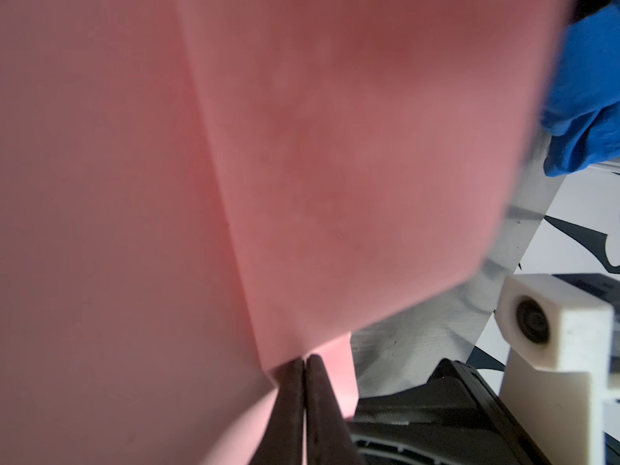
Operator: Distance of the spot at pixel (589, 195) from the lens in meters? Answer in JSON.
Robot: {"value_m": 0.578}
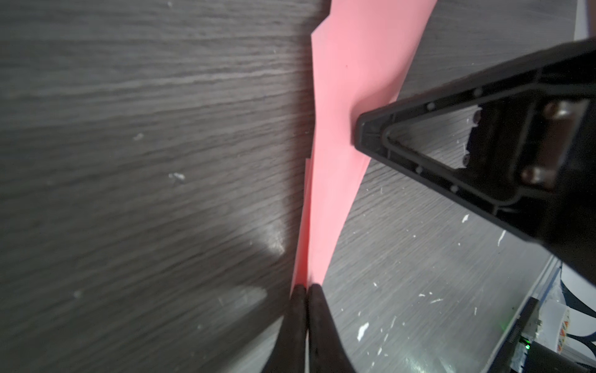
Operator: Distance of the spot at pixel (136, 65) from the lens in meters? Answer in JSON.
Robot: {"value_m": 0.060}
